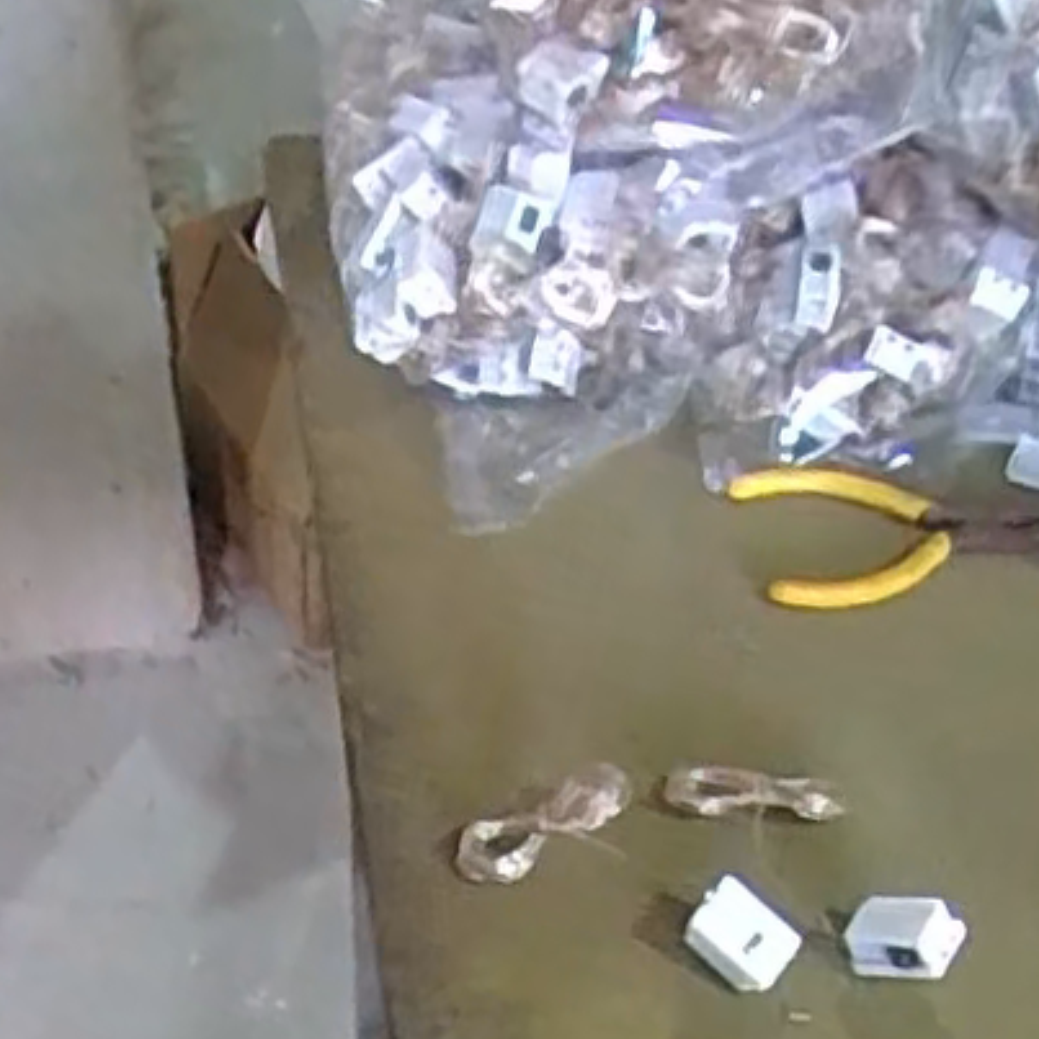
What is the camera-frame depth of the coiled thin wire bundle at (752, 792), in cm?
44.7
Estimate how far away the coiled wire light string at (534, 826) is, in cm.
43.1
